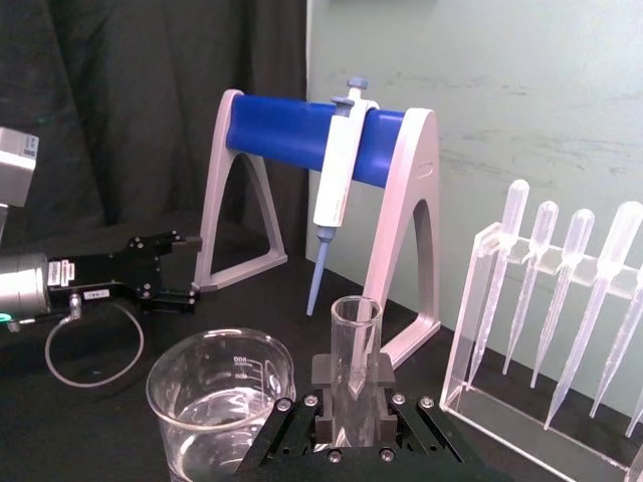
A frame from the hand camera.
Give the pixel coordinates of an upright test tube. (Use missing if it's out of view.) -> column 354, row 346
